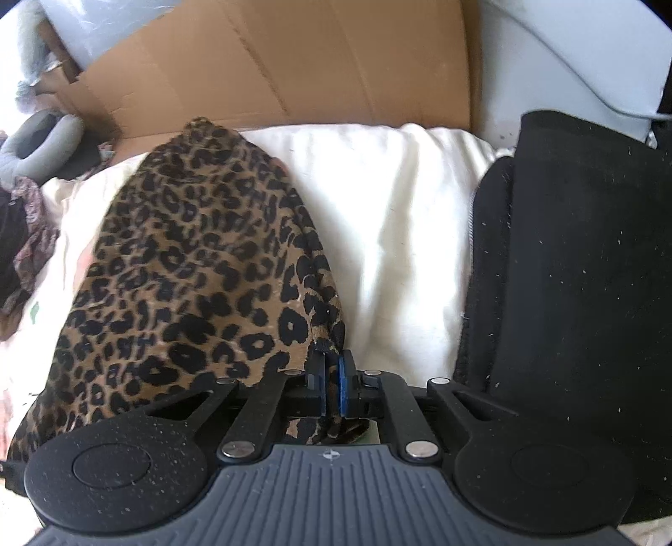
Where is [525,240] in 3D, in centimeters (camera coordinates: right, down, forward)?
(11.7, -3.0, 17.4)

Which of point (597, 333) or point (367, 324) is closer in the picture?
point (597, 333)

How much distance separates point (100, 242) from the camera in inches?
11.02

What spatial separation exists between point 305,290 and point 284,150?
198 mm

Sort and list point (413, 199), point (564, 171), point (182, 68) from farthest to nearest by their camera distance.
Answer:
point (182, 68) > point (413, 199) > point (564, 171)

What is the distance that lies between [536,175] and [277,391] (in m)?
0.218

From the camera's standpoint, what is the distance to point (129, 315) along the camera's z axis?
229 mm

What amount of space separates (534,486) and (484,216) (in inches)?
7.68

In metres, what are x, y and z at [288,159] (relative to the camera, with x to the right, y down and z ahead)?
(-0.054, -0.134, 0.308)

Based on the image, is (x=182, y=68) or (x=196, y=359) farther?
(x=182, y=68)

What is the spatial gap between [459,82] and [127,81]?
533 millimetres

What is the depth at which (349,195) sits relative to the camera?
0.259 meters

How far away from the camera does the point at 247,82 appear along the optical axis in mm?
312

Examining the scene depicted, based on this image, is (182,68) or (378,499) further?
(182,68)

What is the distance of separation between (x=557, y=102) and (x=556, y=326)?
0.787ft

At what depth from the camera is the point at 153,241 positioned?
0.849ft

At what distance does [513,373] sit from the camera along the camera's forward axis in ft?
0.488

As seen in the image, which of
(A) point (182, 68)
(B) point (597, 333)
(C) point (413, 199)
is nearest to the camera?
(B) point (597, 333)

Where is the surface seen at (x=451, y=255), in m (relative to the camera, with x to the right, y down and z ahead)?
(0.077, -0.022, 0.208)

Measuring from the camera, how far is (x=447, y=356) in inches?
7.07

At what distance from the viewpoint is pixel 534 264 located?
6.47 inches

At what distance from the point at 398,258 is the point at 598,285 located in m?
0.137

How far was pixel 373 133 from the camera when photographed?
0.287 meters
